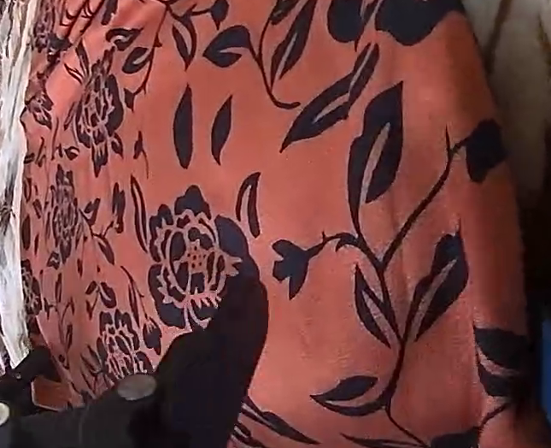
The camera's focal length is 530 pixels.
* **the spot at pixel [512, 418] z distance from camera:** 104 mm
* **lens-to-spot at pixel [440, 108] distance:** 124 mm
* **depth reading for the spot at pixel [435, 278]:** 128 mm
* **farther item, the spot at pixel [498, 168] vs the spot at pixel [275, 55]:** the spot at pixel [275, 55]
